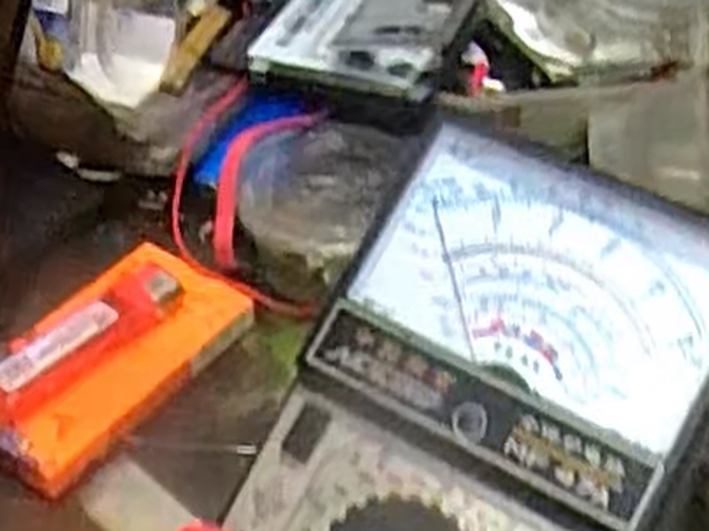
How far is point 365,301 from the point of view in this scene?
0.324 metres

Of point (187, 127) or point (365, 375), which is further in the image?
point (187, 127)

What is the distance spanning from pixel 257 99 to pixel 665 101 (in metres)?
0.165

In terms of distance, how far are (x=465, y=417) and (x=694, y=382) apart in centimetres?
6.0

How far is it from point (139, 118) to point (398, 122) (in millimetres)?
103

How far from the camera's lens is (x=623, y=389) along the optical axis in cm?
29.5

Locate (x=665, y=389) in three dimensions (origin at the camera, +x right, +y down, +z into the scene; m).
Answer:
(0.081, 0.032, 0.289)

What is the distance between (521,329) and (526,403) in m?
0.024

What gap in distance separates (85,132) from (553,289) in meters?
0.242

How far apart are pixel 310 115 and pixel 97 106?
0.084 m

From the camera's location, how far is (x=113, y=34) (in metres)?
0.508

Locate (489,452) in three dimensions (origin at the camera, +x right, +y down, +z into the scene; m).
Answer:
(0.036, 0.049, 0.294)

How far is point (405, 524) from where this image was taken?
1.004ft

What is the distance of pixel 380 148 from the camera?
18.11 inches

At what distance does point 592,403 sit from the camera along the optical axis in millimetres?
296

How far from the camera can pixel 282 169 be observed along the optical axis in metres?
0.463

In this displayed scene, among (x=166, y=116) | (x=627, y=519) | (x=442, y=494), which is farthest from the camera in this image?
(x=166, y=116)

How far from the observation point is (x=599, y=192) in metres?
0.315

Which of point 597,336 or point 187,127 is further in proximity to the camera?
point 187,127

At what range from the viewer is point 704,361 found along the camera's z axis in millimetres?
288

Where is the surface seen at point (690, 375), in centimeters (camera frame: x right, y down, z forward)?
(8.7, 2.9, 28.8)

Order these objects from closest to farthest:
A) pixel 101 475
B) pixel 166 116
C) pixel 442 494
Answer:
pixel 442 494 < pixel 101 475 < pixel 166 116

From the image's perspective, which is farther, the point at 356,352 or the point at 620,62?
the point at 620,62
